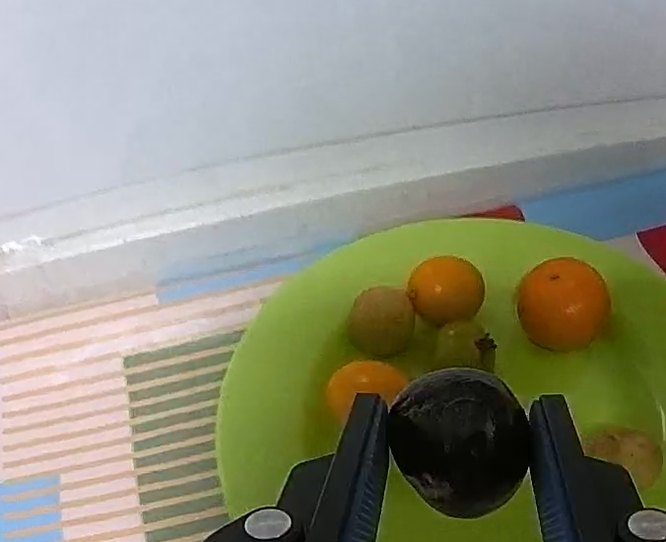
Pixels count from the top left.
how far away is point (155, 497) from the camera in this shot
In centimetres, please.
22.0 cm.

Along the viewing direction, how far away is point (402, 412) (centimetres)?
11.3 cm.

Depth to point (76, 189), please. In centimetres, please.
26.1 cm.

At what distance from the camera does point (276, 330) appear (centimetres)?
25.3 cm.

